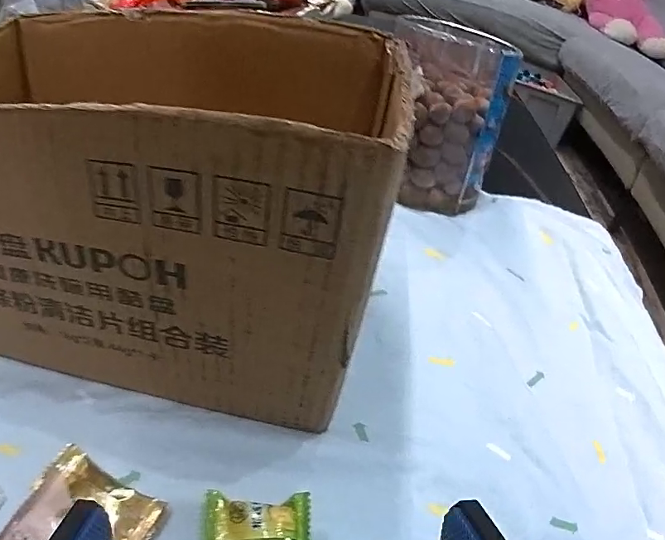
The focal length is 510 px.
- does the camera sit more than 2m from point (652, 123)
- no
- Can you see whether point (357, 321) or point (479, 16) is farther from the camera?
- point (479, 16)
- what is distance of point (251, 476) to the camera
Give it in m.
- about 0.21m
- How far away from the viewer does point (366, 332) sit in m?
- about 0.29m
